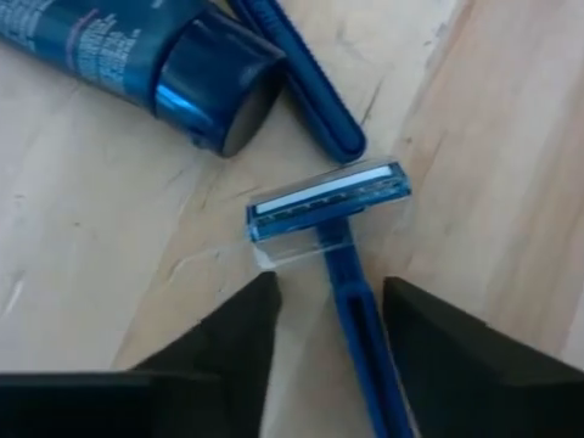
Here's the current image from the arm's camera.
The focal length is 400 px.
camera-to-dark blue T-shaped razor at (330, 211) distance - 9 centimetres
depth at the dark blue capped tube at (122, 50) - 8 centimetres
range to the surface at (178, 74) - 8 centimetres
